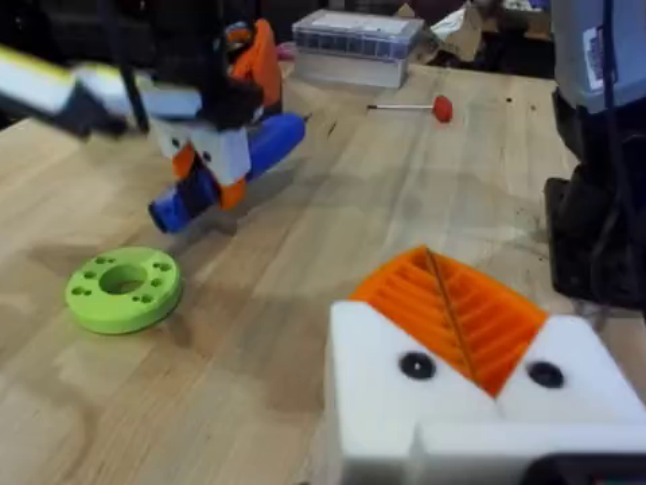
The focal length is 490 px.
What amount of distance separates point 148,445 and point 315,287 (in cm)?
18.2

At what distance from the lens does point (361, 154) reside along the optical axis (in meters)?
0.63

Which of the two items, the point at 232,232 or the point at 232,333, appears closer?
the point at 232,333

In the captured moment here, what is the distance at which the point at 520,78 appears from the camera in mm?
884

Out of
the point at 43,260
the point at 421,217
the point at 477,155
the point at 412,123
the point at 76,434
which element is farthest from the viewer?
the point at 412,123

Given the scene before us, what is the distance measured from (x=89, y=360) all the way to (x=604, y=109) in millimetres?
431

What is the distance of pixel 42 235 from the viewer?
1.537ft

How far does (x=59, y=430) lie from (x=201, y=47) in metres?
0.28

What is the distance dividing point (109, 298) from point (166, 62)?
183 millimetres

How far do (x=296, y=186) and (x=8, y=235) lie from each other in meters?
0.30

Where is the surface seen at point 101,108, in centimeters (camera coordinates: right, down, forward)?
(-16.5, -10.0, 36.2)

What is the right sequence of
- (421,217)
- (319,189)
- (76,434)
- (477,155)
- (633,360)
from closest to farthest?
(76,434) → (633,360) → (421,217) → (319,189) → (477,155)

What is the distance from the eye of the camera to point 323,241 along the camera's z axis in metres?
0.48

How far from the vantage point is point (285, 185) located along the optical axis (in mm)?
563

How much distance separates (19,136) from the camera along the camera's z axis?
2.101ft

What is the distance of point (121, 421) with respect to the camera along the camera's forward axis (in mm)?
313

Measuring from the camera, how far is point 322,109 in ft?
2.44

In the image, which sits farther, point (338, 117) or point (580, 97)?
point (338, 117)

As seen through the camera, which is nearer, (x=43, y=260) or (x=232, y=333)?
(x=232, y=333)

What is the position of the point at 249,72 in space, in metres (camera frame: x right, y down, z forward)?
(-0.096, -0.223, 0.641)

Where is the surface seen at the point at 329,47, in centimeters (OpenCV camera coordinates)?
(1.0, -32.1, 81.4)

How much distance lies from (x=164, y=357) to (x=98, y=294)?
77mm

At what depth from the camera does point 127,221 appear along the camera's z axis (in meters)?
0.49
